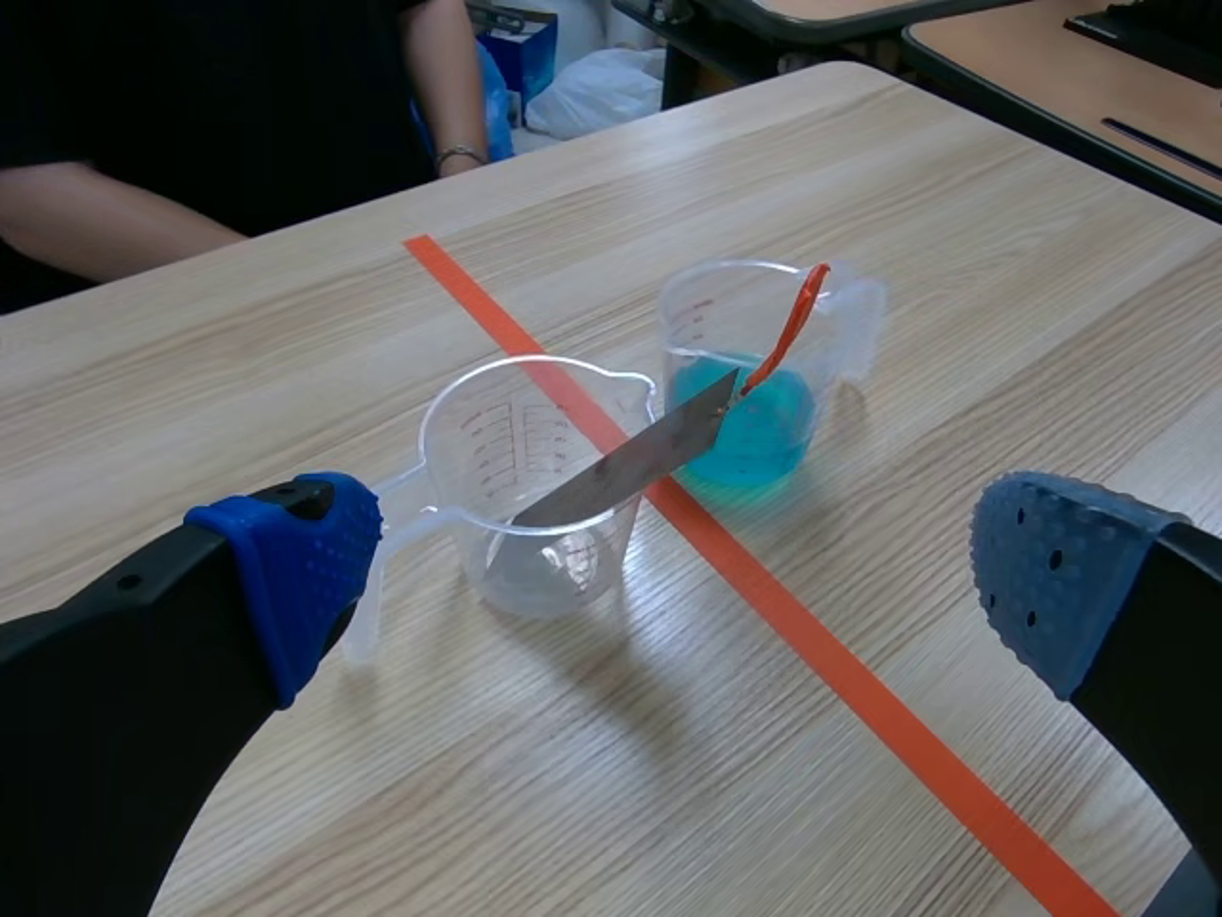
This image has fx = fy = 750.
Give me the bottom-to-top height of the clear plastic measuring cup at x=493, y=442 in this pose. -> 86 mm
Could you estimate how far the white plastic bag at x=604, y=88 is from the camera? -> 1966 mm
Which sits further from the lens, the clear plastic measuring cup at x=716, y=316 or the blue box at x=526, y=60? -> The blue box
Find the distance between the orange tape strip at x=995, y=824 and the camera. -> 291 mm
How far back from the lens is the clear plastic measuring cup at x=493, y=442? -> 346 mm
